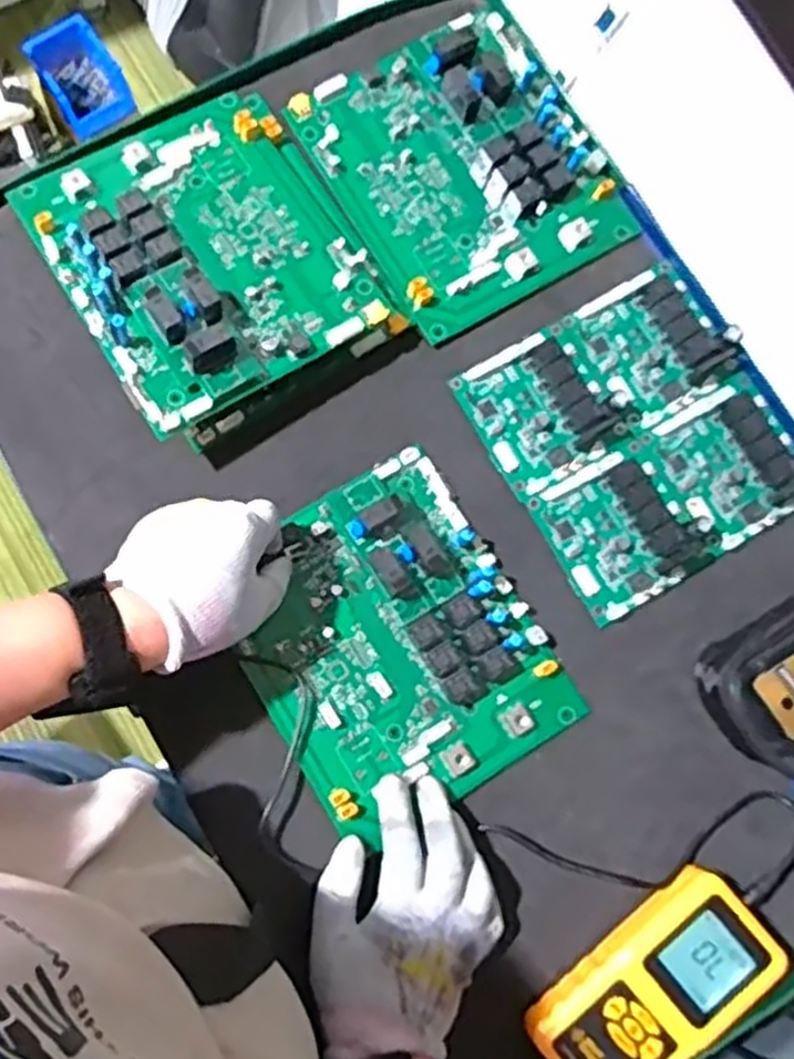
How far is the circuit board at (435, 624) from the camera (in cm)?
51.4
